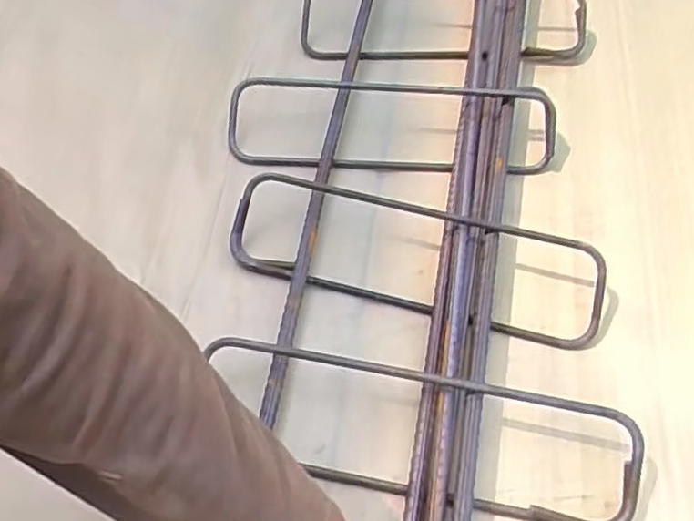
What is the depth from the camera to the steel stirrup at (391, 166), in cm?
60.9
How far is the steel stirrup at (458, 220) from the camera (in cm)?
51.9
